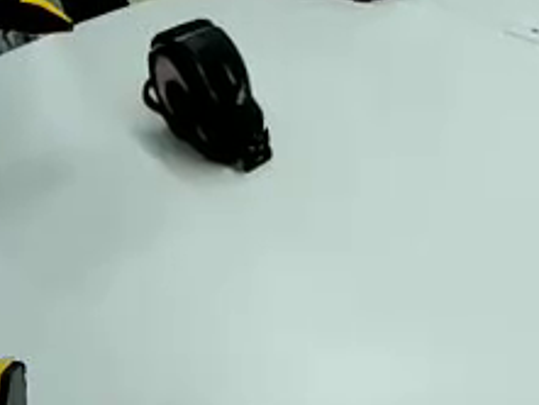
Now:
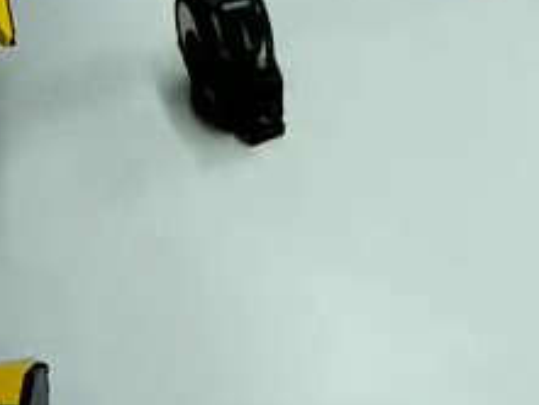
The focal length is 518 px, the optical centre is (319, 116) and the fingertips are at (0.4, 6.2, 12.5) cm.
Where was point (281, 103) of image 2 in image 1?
[265, 132]
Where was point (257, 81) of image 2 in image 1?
[241, 115]
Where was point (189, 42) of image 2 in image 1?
[169, 92]
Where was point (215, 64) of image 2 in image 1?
[204, 105]
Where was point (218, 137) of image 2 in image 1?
[212, 171]
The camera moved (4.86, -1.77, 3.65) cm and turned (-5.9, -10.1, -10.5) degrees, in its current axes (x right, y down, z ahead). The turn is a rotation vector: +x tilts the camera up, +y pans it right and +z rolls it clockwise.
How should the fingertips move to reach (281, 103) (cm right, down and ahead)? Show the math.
In image 1: (265, 132)
Lens distortion: small
Without the rotation = (265, 132) rotated by (5.9, 10.1, 10.5) degrees = (359, 77)
Parallax in x = 359 - 281 = 78 px
Pixels from centre = 359 - 319 = 40 px
Depth = (focal length * move right - pixels from centre * move ahead) / parallax = (518 * 4.86 - 40 * 3.65) / 78 = (2517.48 - 146) / 78 = 2371.48 / 78 = 30.4 cm
Right of the camera = (x - centre x) * depth / focal length = (281 - 319) * 30.4 / 518 = -2.2 cm
Down from the camera = (y - centre y) * depth / focal length = (103 - 116) * 30.4 / 518 = -0.8 cm
From the fingertips = (right, down, depth) - fingertips = (-2.2, -0.8, 30.4) - (0.4, 6.2, 12.5) = (-2.6, -7.0, 17.9) cm
Would the fingertips close on that exact spot? no
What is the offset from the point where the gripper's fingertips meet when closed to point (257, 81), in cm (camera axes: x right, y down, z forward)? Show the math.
In image 1: (241, 115)
Lens distortion: small
Without the rotation = (241, 115) rotated by (5.9, 10.1, 10.5) degrees = (339, 56)
Parallax in x = 339 - 257 = 82 px
Pixels from centre = 339 - 319 = 20 px
Depth = (focal length * move right - pixels from centre * move ahead) / parallax = (518 * 4.86 - 20 * 3.65) / 82 = (2517.48 - 73) / 82 = 2444.48 / 82 = 29.8 cm
Right of the camera = (x - centre x) * depth / focal length = (257 - 319) * 29.8 / 518 = -3.6 cm
Down from the camera = (y - centre y) * depth / focal length = (81 - 116) * 29.8 / 518 = -2.0 cm
From the fingertips = (right, down, depth) - fingertips = (-3.6, -2.0, 29.8) - (0.4, 6.2, 12.5) = (-4.0, -8.2, 17.3) cm
Would the fingertips close on that exact spot? no
